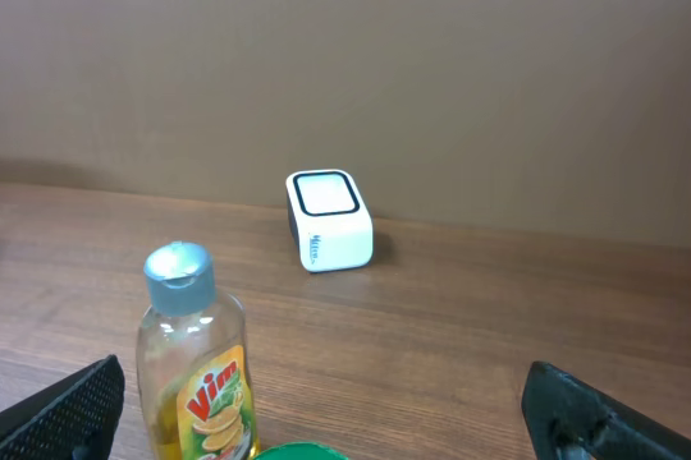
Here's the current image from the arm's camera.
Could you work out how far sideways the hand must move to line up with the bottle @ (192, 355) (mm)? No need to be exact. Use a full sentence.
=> I need to move sideways to line up with the bottle @ (192, 355), and the move is 64 mm left.
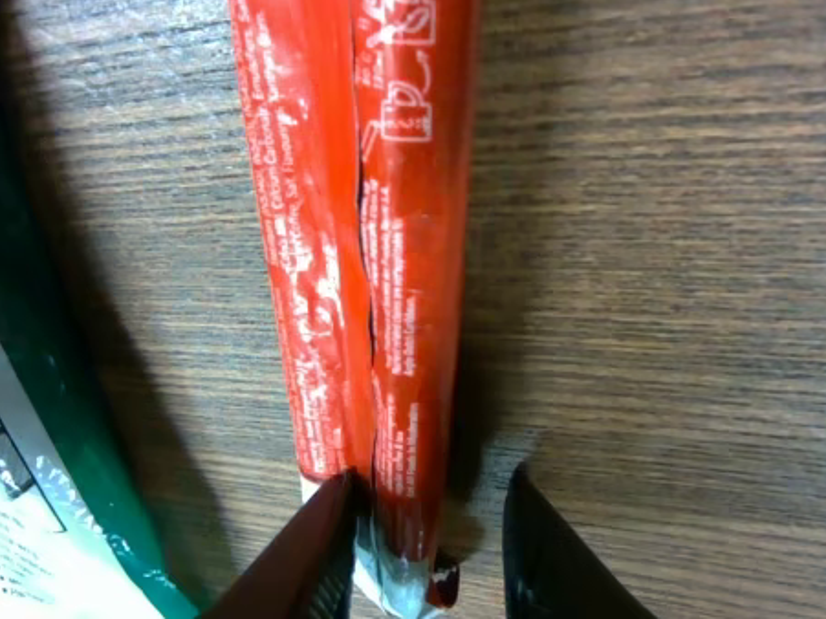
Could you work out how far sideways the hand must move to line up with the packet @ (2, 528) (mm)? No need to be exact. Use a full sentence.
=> I need to move sideways to line up with the packet @ (2, 528), and the move is 89 mm left.
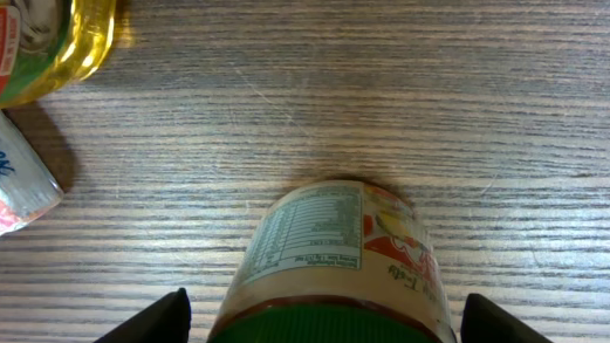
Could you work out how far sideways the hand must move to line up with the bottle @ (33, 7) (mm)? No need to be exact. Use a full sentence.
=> I need to move sideways to line up with the bottle @ (33, 7), and the move is 68 mm left.
